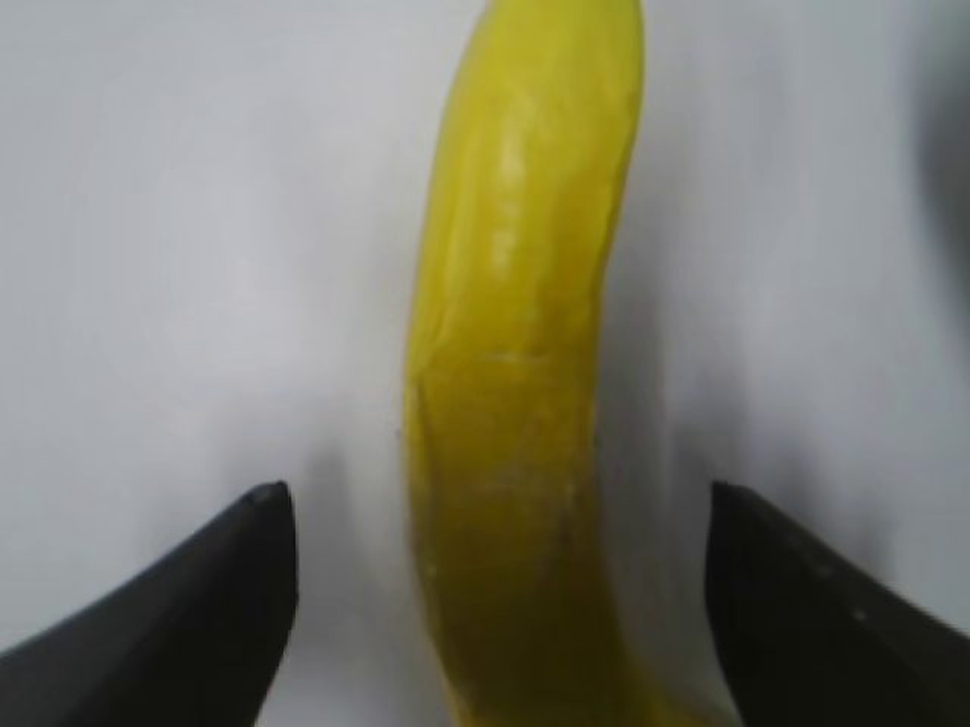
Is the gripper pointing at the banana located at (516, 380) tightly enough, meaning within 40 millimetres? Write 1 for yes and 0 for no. 1
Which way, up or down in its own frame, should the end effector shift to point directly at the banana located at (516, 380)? up
